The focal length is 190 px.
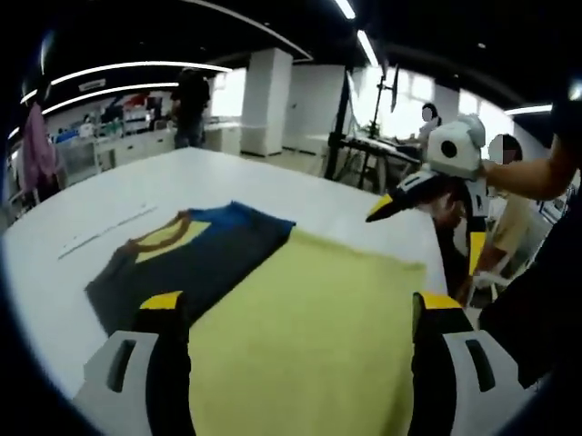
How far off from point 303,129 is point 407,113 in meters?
2.66

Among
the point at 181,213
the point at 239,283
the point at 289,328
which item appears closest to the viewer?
the point at 289,328

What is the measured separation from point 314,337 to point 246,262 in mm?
130

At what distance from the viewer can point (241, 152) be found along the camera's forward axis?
4239mm

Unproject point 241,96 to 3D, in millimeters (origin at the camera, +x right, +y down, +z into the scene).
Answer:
(-1528, -3074, 4257)

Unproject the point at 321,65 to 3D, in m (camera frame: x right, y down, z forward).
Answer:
(0.566, -3.813, 3.900)

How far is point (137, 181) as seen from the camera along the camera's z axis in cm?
44.4

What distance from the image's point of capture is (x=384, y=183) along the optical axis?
1.81 metres

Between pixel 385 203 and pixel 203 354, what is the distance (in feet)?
0.91

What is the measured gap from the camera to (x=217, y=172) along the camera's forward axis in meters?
0.57

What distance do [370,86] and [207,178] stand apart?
15.802ft

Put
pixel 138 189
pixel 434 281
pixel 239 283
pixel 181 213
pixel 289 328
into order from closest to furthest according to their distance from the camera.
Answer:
pixel 289 328 → pixel 239 283 → pixel 434 281 → pixel 181 213 → pixel 138 189

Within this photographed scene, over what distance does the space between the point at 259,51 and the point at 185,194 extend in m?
4.79

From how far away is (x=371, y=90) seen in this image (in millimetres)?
3760

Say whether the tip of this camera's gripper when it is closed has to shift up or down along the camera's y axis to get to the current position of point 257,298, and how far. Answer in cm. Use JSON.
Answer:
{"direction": "down", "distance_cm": 4.4}

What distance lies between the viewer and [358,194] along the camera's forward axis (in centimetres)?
53.2

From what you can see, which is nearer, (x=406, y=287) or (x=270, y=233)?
(x=406, y=287)

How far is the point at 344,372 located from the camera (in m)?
0.13

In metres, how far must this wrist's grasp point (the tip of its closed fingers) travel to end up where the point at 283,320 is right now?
0.08

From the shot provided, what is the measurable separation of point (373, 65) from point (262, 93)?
2729 millimetres

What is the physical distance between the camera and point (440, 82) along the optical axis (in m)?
2.72

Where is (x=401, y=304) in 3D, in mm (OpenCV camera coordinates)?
(131, 118, 203)

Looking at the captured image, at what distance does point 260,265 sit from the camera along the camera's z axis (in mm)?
244

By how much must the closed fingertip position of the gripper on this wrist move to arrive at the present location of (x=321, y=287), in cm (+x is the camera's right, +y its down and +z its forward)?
(3.0, 4.0, 10.0)

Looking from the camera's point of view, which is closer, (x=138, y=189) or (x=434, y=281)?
(x=434, y=281)

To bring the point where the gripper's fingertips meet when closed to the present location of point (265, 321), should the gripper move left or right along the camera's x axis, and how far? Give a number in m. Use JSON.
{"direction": "left", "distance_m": 0.032}

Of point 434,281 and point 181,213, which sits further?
point 181,213
